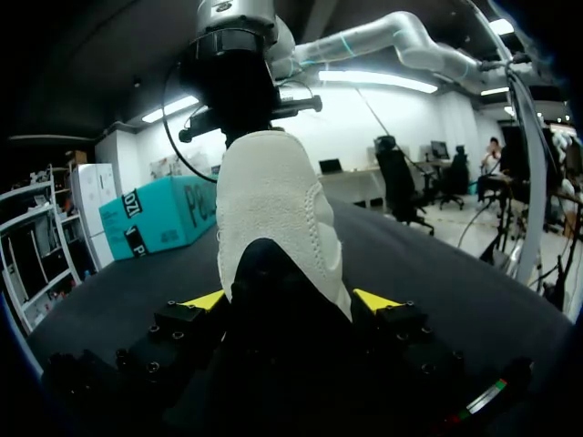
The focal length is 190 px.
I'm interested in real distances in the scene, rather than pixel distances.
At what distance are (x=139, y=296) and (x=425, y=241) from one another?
0.376 m

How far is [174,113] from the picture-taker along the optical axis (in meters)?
2.674

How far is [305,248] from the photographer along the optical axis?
79mm

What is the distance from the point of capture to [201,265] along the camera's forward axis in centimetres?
26.4

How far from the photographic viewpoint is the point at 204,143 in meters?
2.834

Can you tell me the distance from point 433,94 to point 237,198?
5.488m

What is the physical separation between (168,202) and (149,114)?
3.323 meters

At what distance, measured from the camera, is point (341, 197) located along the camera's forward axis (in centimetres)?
327.1

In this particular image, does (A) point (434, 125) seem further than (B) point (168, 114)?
Yes

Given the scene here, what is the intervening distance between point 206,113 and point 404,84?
438.6cm

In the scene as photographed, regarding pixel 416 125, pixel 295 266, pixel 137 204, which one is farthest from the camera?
pixel 416 125

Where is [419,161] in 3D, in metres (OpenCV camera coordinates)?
(2.681, -1.300, 3.257)

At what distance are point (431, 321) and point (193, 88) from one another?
23.5cm

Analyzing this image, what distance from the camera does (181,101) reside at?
2250 mm

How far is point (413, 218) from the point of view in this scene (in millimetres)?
1926

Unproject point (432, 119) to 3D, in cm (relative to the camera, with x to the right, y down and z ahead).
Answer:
(323.8, -239.5, 307.8)

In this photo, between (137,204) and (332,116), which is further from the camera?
(332,116)

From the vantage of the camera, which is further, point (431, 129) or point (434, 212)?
point (431, 129)

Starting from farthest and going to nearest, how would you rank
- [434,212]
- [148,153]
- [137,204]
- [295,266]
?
[148,153] > [434,212] > [137,204] > [295,266]

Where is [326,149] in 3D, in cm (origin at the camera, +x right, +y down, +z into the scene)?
(58.9, -125.3, 307.7)

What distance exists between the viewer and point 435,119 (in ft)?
10.096

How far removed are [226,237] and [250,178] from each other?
28mm

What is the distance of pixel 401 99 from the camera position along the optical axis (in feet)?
9.711
